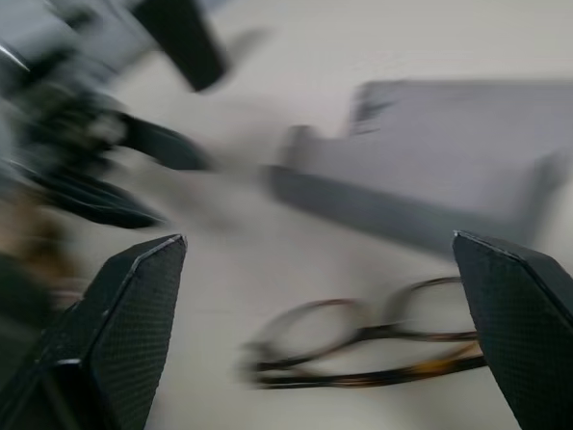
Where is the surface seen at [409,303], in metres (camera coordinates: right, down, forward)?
(0.060, 0.043, 0.185)

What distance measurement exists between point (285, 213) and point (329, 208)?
3.6cm

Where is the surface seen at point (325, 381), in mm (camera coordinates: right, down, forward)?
(19, 79, 180)

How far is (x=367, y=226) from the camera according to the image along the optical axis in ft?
0.75

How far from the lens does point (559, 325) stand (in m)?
0.06

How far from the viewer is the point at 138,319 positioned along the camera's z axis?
0.07 m

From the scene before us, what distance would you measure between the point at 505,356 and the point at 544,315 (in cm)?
1.7

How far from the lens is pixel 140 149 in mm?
260

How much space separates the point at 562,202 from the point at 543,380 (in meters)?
0.14

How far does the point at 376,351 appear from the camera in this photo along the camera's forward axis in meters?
0.18

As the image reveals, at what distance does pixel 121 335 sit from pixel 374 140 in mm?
239

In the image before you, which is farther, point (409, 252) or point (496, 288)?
point (409, 252)

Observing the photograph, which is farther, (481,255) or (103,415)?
(481,255)

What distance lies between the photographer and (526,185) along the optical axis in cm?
19.0

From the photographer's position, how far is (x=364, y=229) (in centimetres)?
22.7

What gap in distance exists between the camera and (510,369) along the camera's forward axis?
0.08 m

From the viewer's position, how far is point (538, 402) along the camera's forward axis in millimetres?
67

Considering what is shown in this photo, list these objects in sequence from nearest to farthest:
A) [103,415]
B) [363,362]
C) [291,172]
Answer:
1. [103,415]
2. [363,362]
3. [291,172]

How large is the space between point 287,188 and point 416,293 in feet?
0.39

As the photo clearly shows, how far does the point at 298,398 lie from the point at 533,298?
0.454 ft

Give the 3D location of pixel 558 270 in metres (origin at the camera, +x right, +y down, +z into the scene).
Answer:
(0.050, 0.010, 0.070)

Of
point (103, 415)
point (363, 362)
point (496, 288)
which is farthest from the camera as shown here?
point (363, 362)

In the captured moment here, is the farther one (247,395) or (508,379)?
(247,395)
